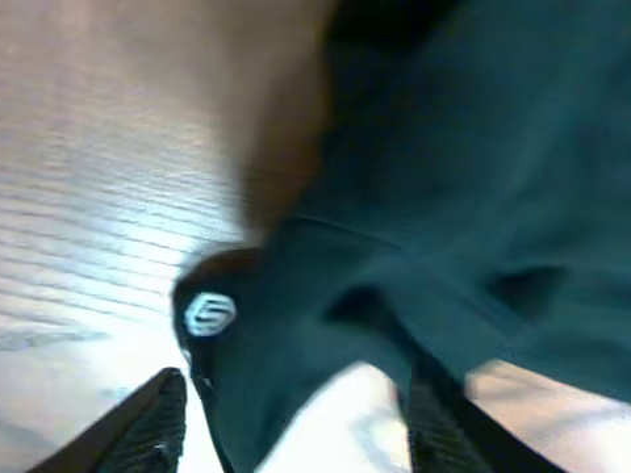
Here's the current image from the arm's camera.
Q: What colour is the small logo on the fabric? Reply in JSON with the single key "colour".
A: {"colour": "white"}
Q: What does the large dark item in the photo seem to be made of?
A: It seems to be made of soft fabric.
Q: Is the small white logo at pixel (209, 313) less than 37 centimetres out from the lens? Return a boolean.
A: True
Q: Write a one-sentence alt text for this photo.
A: A blurry close-up of a crumpled dark cloth with a small pale logo, lying on a brownish surface with dark gripper tips at the bottom edge.
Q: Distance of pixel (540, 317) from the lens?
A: Approx. 21.8 centimetres
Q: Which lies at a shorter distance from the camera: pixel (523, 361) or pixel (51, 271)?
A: Pixel (51, 271)
